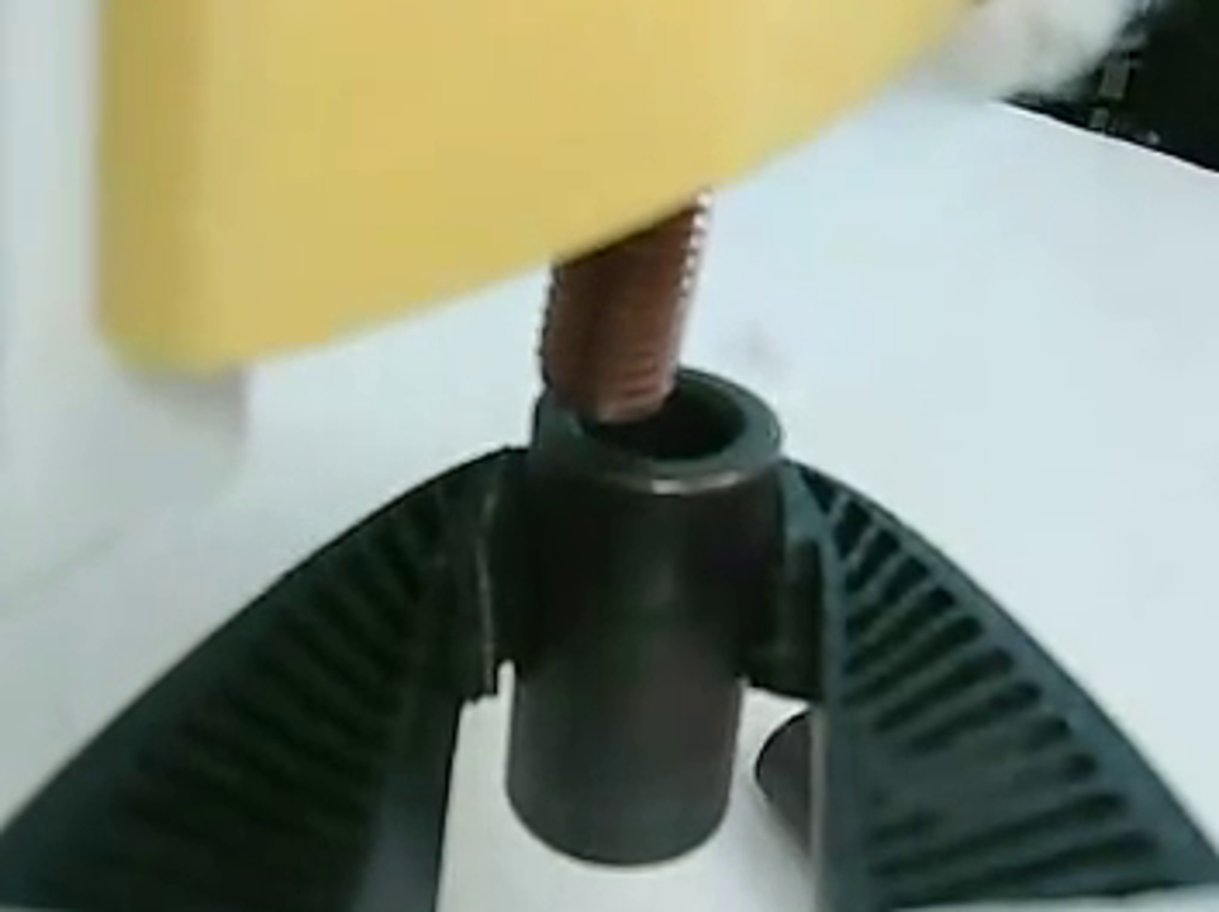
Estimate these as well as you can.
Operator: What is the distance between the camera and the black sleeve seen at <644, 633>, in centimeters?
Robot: 11.7 cm.
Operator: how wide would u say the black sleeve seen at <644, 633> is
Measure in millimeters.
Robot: 22 mm.
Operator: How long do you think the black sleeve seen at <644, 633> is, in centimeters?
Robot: 4.0 cm.
